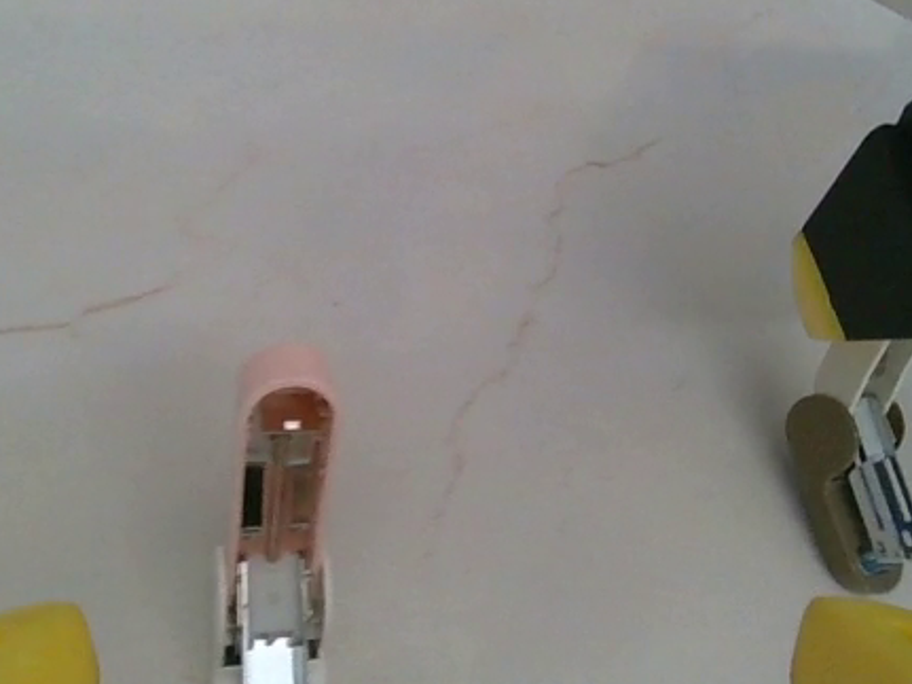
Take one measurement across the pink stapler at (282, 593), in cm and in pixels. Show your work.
Actual size ≈ 2.6 cm
Edges: (219, 593), (329, 594)
Size in the image = sqrt((329 - 219)^2 + (594 - 593)^2) = 110 px
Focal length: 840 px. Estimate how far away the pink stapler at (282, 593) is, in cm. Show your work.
Distance = focal length * actual size / size in the image = 840 * 2.6 / 110 = 19.9 cm
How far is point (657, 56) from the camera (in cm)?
41.6
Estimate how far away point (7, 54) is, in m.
0.30
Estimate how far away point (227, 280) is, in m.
0.27
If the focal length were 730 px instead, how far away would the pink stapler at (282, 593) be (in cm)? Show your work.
Distance = focal length * actual size / size in the image = 730 * 2.6 / 110 = 17.3 cm
